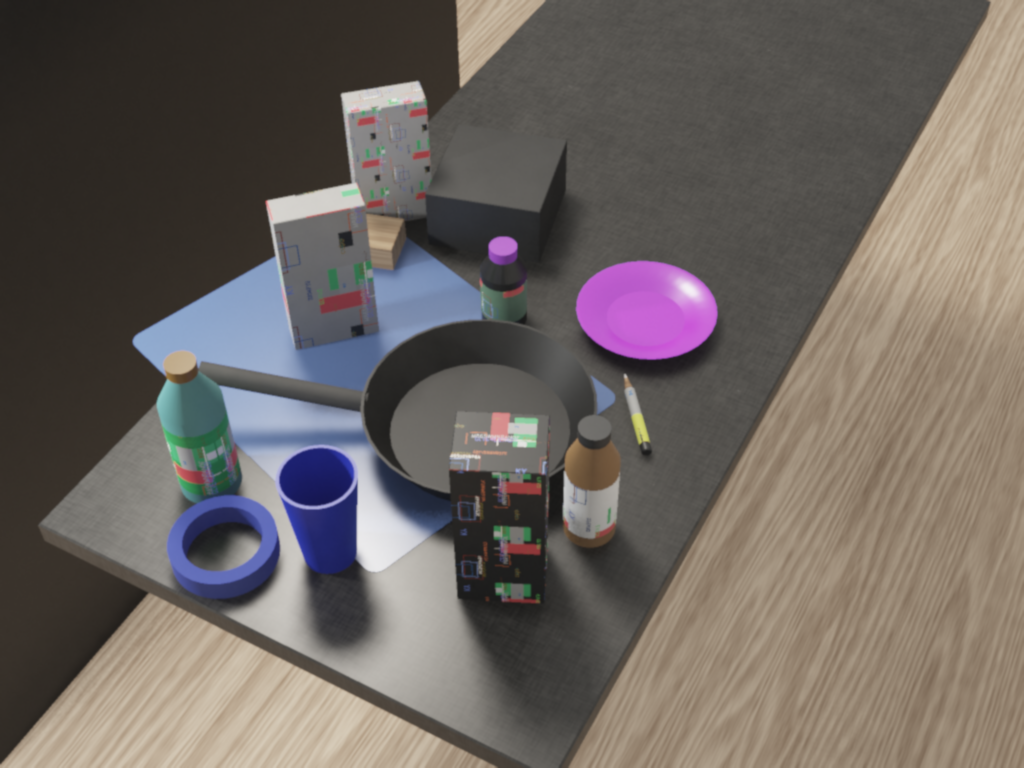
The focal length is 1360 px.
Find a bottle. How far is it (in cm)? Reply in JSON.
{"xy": [591, 484], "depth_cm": 124.3}
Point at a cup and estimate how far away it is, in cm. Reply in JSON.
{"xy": [321, 486], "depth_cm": 128.4}
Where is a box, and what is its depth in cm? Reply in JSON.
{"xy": [389, 149], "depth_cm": 155.9}
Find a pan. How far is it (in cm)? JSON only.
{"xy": [443, 385], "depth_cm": 145.3}
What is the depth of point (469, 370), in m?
1.468
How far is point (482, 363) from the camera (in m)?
1.474
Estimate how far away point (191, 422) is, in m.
1.265
